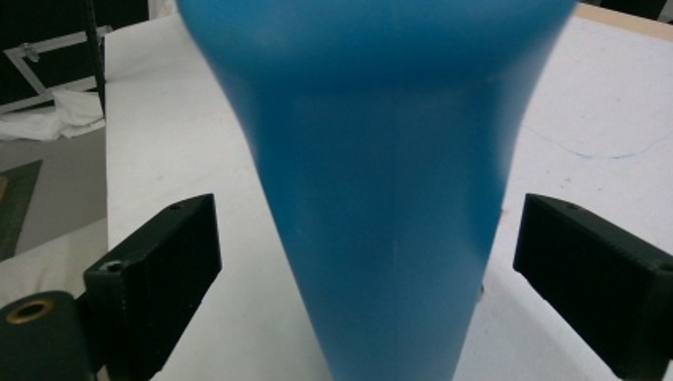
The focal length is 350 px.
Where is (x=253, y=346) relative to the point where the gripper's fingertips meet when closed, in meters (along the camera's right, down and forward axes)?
(-0.049, 0.067, 0.053)

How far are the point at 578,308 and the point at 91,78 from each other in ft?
7.132

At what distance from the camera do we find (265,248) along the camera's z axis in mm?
206

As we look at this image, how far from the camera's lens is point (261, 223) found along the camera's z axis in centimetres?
22.0

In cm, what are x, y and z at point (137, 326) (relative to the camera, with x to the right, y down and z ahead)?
(-3.6, 2.5, 6.3)

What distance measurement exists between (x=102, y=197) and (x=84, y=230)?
1.041 meters

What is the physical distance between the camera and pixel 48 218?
49.17 inches

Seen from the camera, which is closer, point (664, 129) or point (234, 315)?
point (234, 315)

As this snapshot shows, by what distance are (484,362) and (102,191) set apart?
4.988 ft

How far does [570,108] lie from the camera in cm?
26.5

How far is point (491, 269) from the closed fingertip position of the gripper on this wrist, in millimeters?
105

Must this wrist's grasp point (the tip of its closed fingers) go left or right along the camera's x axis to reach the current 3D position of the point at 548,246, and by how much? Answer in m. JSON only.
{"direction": "right", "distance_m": 0.046}

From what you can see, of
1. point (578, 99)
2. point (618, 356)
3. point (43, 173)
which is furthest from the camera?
point (43, 173)

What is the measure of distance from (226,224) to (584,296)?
0.637 ft

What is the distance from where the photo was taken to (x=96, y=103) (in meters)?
1.711

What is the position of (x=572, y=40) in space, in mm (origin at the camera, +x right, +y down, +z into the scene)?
(237, -151, 341)

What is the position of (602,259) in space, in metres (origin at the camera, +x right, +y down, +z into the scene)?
(0.056, 0.014, 0.072)

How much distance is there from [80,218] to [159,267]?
1.460m

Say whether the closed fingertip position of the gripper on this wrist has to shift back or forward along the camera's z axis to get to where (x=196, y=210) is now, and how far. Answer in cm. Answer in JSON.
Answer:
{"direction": "back", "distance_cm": 2.5}

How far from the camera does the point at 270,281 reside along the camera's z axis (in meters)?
0.190

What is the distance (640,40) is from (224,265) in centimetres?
42.0

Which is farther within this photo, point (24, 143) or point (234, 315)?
point (24, 143)

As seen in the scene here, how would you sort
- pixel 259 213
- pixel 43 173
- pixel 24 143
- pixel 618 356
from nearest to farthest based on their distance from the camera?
1. pixel 618 356
2. pixel 259 213
3. pixel 43 173
4. pixel 24 143

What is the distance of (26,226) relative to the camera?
48.42 inches

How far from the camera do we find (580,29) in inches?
13.97

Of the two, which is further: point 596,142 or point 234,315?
point 596,142

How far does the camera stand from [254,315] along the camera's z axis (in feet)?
0.581
